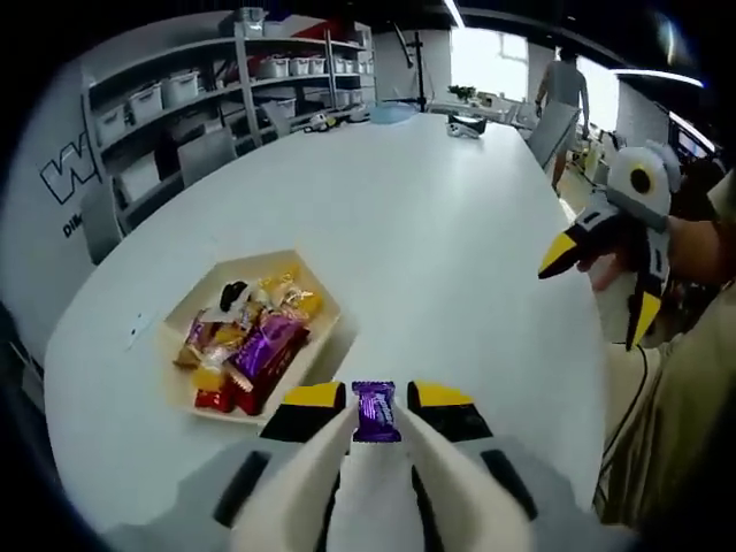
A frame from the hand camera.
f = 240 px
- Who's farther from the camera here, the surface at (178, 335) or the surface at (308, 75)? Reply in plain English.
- It would be the surface at (308, 75).
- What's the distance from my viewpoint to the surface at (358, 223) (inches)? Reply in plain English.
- That's 14.2 inches.
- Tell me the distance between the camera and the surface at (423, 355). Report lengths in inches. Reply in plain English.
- Close to 8.0 inches.
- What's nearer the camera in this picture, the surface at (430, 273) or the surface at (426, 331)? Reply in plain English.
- Should be the surface at (426, 331).
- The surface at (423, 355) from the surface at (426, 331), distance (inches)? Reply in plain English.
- Best guess: 1.0 inches.
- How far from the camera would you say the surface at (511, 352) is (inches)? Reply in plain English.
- Around 7.6 inches.
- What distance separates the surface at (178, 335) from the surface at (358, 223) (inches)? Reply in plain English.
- roughly 11.5 inches
